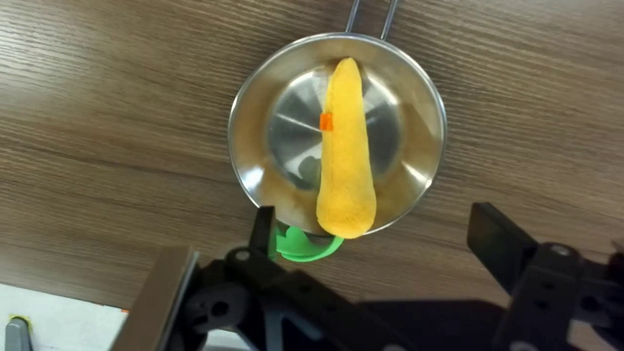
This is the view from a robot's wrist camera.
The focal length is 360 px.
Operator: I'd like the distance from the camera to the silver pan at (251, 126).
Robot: I'd estimate 24.3 centimetres.
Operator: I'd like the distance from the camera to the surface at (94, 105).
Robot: I'd estimate 25.6 centimetres.
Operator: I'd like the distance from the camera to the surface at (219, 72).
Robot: I'd estimate 24.0 centimetres.
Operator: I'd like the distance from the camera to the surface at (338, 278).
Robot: I'd estimate 31.2 centimetres.
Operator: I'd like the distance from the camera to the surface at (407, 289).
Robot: I'd estimate 31.2 centimetres.
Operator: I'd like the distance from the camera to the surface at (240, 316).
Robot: I'd estimate 10.4 centimetres.
